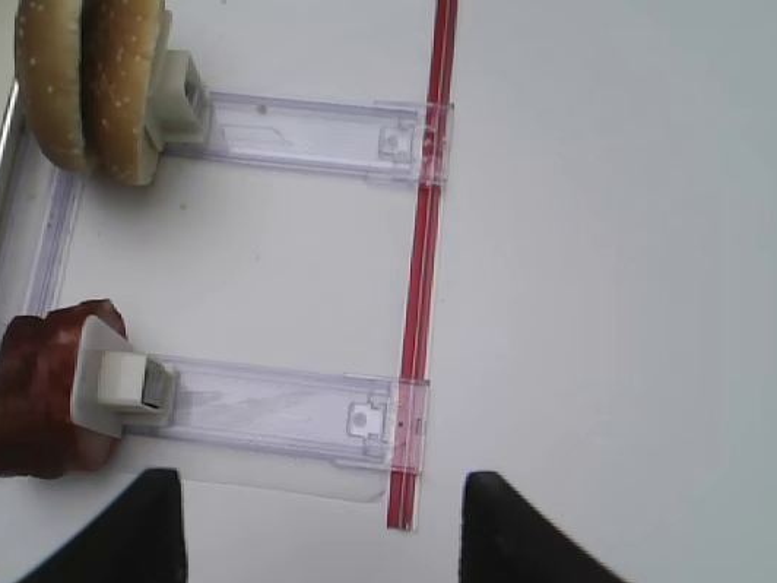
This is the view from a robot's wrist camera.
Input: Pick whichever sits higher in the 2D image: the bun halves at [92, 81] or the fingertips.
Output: The bun halves at [92, 81]
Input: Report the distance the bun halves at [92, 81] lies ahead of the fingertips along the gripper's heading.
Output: 6.9 inches
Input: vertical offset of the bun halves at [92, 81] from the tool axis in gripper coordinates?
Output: 2.4 inches up
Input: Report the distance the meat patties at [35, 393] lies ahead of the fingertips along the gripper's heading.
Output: 4.7 inches
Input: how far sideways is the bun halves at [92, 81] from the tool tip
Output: 3.2 inches to the left
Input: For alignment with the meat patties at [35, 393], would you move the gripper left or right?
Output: Left
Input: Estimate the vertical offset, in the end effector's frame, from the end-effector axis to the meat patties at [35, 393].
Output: 1.4 inches down
